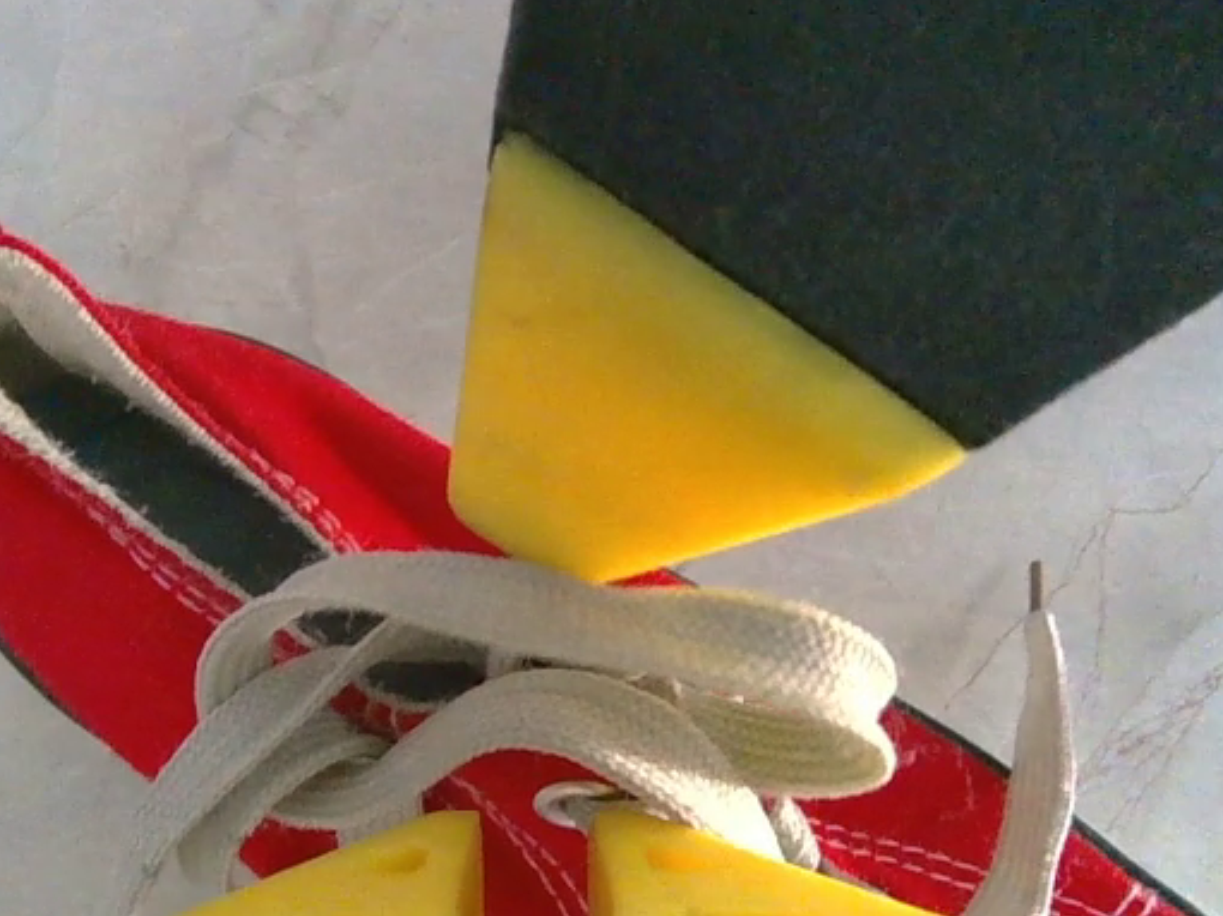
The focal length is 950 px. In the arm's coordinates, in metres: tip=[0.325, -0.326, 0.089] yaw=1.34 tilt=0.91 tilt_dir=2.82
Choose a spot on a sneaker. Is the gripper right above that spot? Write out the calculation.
Sneaker: pixel (202, 540)
Spot straight below the gripper: (525, 871)
Offset right in the picture: about -0.039 m
Offset up in the picture: about 0.036 m
Picture right, in the arm's axes = (cos(yaw), sin(yaw)) = (cos(1.34), sin(1.34)) = (0.229, 0.973)
Picture up, in the arm's axes = (-sin(yaw), cos(yaw)) = (-0.973, 0.229)
Move = offset right * picture right + offset up * picture up = -0.039 * (0.229, 0.973) + 0.036 * (-0.973, 0.229) = (-0.044, -0.030) m
Goal = tip + move = (0.325, -0.326) + (-0.044, -0.030) = (0.281, -0.356) m
Length of the move = sqrt((-0.044)^2 + (-0.030)^2) = 0.053 m
Lined up (within 0.02 m)? 0.053 >= 0.02, so no
